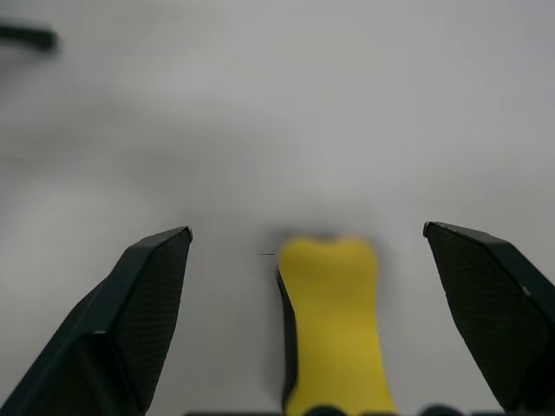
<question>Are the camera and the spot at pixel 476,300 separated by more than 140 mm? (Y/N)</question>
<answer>N</answer>
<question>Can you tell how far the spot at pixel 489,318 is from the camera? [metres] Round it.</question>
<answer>0.07</answer>
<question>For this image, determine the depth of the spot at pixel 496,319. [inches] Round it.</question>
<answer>3</answer>
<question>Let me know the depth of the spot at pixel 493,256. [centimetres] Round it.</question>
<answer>7</answer>
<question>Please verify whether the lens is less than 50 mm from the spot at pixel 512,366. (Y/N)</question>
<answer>N</answer>
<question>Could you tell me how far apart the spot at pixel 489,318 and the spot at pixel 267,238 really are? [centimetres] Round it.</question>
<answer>9</answer>
